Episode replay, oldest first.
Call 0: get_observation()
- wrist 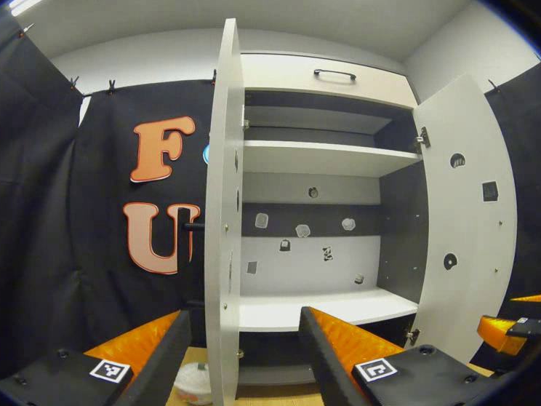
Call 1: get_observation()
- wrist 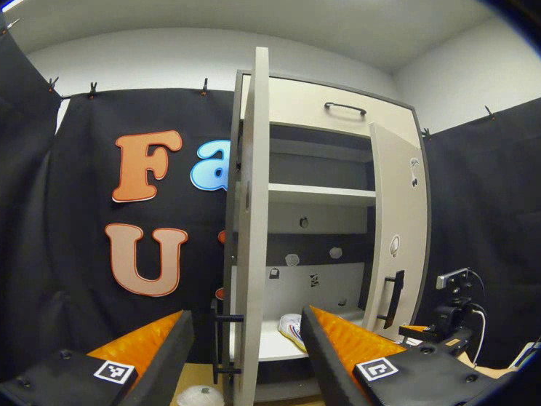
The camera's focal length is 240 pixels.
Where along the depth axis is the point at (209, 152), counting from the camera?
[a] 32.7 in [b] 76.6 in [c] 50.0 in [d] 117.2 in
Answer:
a
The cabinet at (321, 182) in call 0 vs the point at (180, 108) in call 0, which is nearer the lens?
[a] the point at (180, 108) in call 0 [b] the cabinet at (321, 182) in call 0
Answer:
b
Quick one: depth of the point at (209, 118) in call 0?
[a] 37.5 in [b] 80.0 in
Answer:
a
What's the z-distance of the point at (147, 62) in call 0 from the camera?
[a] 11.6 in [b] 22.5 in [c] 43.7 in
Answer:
c
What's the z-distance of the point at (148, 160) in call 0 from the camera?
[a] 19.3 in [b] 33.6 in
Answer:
b
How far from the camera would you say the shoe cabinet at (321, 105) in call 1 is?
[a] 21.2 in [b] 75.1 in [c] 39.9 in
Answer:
a
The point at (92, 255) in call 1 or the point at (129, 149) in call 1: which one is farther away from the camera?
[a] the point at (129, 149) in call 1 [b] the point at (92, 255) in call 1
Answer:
a
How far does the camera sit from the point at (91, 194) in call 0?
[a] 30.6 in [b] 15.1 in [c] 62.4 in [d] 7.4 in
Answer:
a
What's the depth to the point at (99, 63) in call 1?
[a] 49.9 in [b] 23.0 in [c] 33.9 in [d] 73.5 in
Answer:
c
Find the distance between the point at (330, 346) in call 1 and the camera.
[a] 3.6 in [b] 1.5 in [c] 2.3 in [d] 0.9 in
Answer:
a
